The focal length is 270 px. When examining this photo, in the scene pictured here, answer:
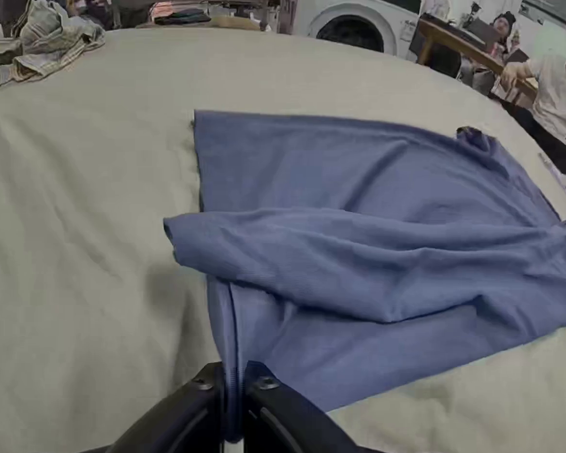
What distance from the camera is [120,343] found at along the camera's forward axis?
0.460 ft

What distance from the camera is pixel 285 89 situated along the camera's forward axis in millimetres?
399

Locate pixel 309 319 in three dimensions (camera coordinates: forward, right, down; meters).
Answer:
(0.169, 0.018, 0.059)

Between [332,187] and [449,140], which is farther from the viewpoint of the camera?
[449,140]

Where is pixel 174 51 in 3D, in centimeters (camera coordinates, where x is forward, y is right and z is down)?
(47.3, -20.8, -37.3)

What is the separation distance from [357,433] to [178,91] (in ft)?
1.397

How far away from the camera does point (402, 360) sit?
16.5 cm

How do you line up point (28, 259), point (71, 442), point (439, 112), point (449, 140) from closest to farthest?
point (71, 442)
point (28, 259)
point (449, 140)
point (439, 112)

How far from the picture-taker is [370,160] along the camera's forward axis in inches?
11.28

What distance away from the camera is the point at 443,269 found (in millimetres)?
206

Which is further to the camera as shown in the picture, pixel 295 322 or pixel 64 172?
pixel 64 172

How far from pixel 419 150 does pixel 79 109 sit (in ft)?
1.511

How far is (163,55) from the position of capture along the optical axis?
0.450 m

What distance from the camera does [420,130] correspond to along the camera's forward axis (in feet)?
1.165

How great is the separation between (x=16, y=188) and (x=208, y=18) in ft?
5.599

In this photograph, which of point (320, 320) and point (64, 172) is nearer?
point (320, 320)

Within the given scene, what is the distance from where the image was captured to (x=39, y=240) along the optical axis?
0.538 ft

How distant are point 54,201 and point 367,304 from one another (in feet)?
0.896

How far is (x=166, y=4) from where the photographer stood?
4.509ft

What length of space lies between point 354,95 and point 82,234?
0.451 meters

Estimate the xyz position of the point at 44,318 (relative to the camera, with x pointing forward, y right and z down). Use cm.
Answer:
(13.2, -16.1, 6.3)

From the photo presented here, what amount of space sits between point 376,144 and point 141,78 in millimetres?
362

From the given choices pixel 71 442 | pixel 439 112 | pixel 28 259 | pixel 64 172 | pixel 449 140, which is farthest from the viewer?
pixel 439 112
